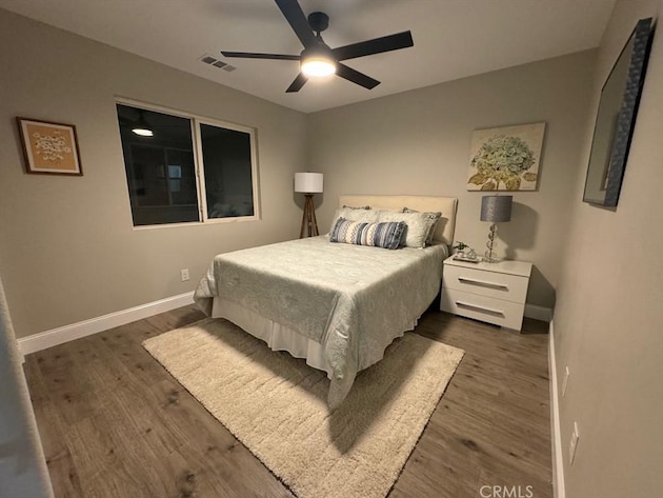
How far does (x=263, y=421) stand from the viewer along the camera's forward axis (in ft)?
5.05

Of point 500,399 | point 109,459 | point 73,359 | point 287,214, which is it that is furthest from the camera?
point 287,214

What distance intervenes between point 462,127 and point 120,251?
3688 millimetres

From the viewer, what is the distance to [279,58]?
1.96 meters

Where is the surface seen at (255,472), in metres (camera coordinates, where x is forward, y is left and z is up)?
(1.28, 0.36, -1.04)

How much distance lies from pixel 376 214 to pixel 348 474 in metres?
2.50

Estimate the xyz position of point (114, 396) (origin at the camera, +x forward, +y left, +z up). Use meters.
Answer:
(1.72, 1.37, -0.93)

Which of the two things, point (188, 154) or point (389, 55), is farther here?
point (188, 154)

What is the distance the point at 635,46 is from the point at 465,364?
1.92 m

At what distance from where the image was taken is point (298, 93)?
132 inches

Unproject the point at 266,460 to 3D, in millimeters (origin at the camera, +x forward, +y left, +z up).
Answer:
(1319, 312, -1019)

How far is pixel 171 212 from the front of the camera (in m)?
2.96

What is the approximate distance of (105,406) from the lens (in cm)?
164

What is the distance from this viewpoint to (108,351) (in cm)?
220

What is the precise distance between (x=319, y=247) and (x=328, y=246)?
0.40 ft

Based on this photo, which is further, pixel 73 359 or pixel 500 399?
pixel 73 359

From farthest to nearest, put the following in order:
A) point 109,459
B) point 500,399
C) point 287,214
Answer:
1. point 287,214
2. point 500,399
3. point 109,459

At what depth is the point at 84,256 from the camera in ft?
7.77

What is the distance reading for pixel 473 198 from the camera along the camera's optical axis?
3.00 metres

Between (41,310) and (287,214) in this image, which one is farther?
(287,214)

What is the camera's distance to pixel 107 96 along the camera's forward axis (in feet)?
7.70

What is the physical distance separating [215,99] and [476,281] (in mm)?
3383

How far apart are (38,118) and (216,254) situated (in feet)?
6.11
